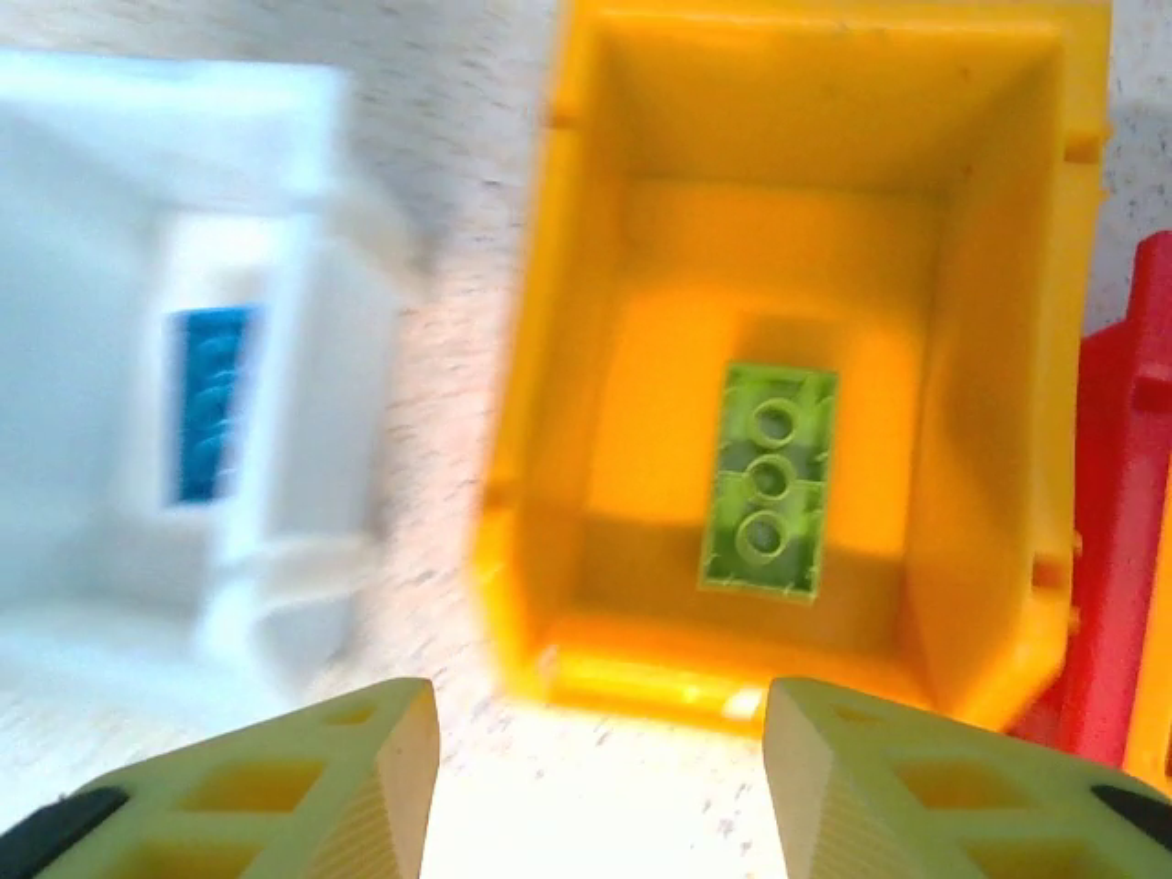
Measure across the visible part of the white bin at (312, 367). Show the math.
Physical size: about 17.4 cm
Edge pixels: (208, 61), (208, 715)
Size in the image = 715 - 61 = 654 px
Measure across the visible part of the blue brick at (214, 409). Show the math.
Physical size: about 6.2 cm
Edge pixels: (213, 499), (217, 309)
Size in the image = sqrt((217 - 213)^2 + (499 - 309)^2) = 190 px
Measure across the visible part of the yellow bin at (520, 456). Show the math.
Physical size: about 11.8 cm
Edge pixels: (509, 335), (1075, 379)
Size in the image = sqrt((1075 - 509)^2 + (379 - 335)^2) = 568 px
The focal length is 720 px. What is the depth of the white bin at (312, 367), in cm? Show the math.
Depth = focal length * physical size / size in the image = 720 * 17.4 / 654 = 19.2 cm
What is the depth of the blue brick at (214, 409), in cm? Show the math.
Depth = focal length * physical size / size in the image = 720 * 6.2 / 190 = 23.5 cm
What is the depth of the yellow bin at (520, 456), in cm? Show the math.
Depth = focal length * physical size / size in the image = 720 * 11.8 / 568 = 15.0 cm
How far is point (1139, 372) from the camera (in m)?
0.14
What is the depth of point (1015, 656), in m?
0.14
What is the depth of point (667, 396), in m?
0.23
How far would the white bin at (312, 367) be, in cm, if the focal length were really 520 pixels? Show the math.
Depth = focal length * physical size / size in the image = 520 * 17.4 / 654 = 13.8 cm
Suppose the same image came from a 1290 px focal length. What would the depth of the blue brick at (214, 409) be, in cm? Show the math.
Depth = focal length * physical size / size in the image = 1290 * 6.2 / 190 = 42.1 cm
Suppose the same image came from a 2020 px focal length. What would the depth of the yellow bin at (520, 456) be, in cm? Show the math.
Depth = focal length * physical size / size in the image = 2020 * 11.8 / 568 = 42.0 cm
